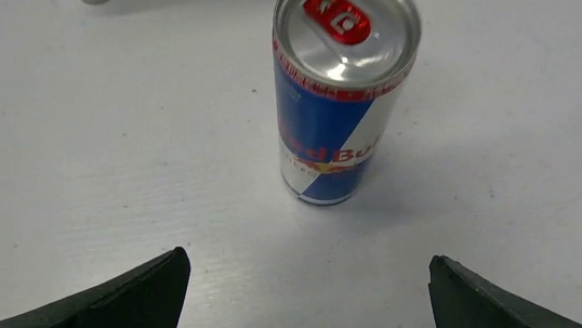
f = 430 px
The can near 345,25 sits 0.083 metres from the gripper's fingertips.
